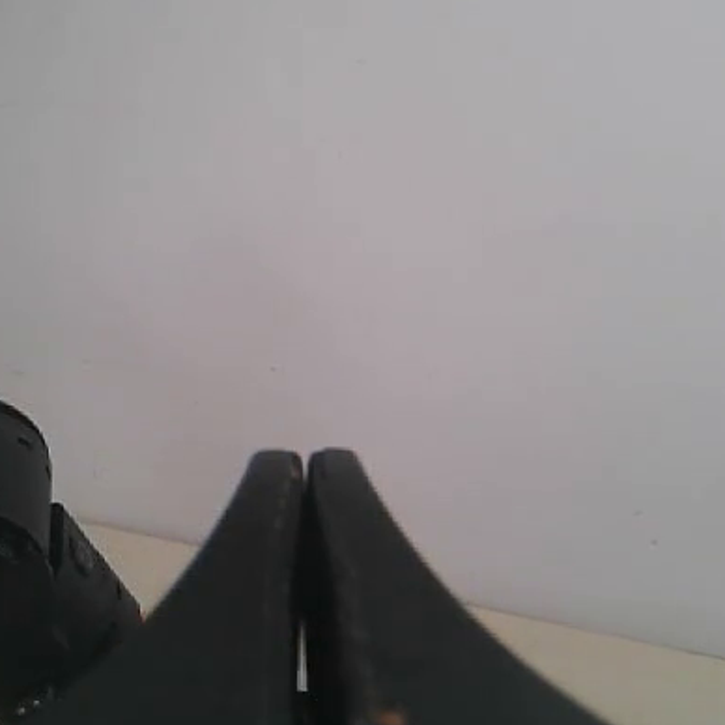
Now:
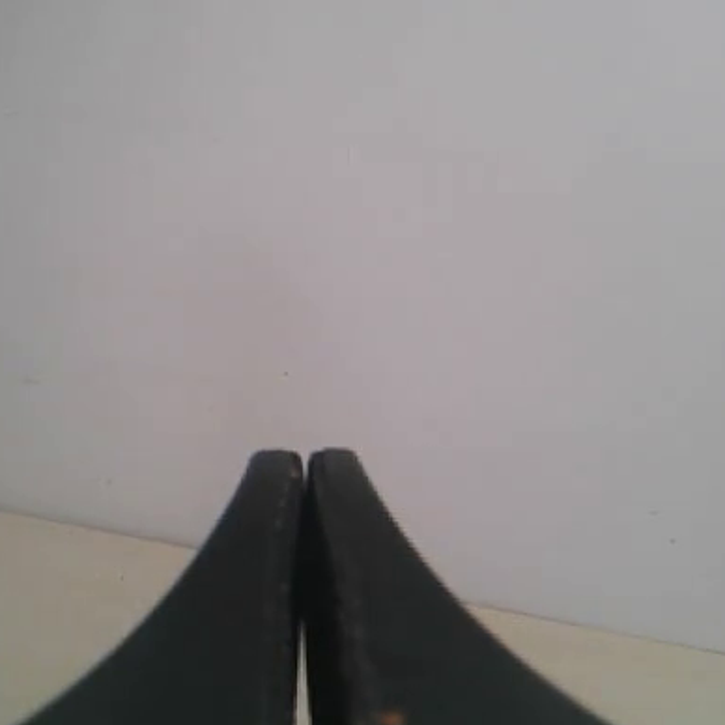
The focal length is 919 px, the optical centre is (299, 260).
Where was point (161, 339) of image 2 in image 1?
[153, 334]
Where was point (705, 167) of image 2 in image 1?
[699, 170]
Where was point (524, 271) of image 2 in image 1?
[517, 272]
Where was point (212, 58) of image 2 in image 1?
[208, 54]
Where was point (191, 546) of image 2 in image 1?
[188, 542]
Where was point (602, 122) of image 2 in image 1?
[597, 124]
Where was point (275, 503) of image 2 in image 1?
on the gripper
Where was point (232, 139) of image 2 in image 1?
[227, 135]
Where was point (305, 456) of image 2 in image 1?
on the gripper
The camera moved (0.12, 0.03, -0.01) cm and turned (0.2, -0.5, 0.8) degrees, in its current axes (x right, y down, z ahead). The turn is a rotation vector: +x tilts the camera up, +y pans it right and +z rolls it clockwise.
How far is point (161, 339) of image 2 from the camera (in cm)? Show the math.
In image 1: (153, 334)
Lens distortion: small
Corrected for the turn = (153, 334) rotated by (-0.2, 0.5, -0.8) degrees = (162, 339)
Shift in x = 162 - 161 = 1 px, too small to triangulate
Depth ≈ 74.5 cm
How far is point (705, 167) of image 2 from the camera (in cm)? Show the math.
In image 1: (699, 170)
Lens distortion: small
Corrected for the turn = (699, 170) rotated by (-0.2, 0.5, -0.8) degrees = (707, 167)
Shift in x = 707 - 705 = 2 px, too small to triangulate
Depth ≈ 60.3 cm
